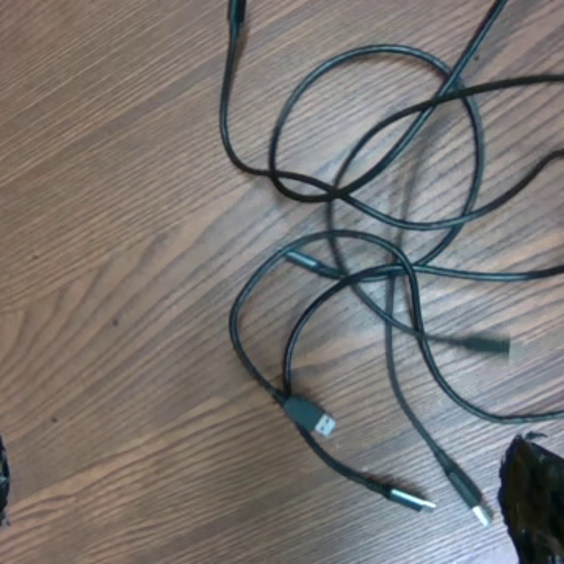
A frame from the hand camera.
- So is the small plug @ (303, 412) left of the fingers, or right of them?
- right
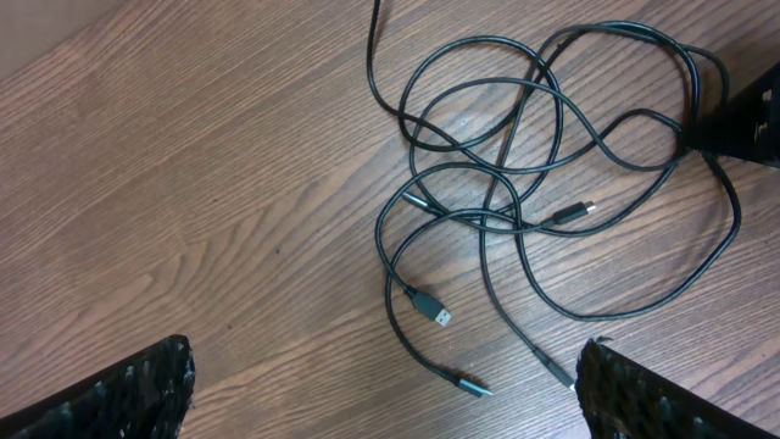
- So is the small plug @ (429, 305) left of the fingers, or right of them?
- right
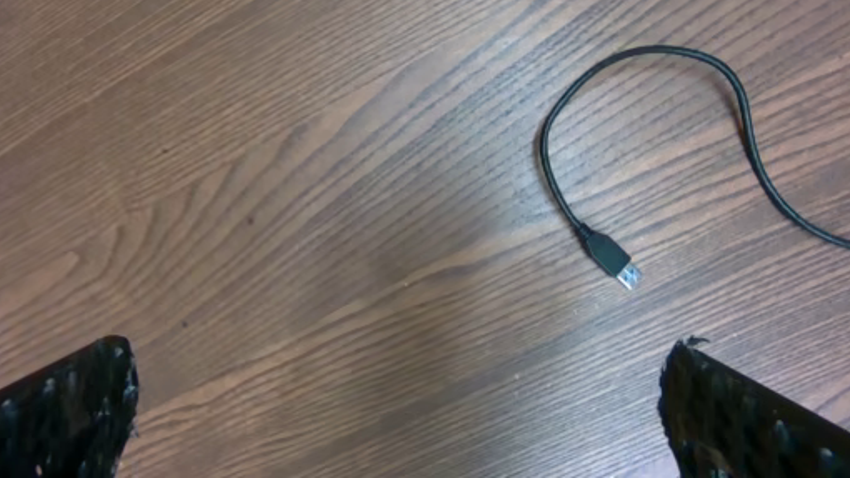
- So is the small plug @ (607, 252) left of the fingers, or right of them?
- right
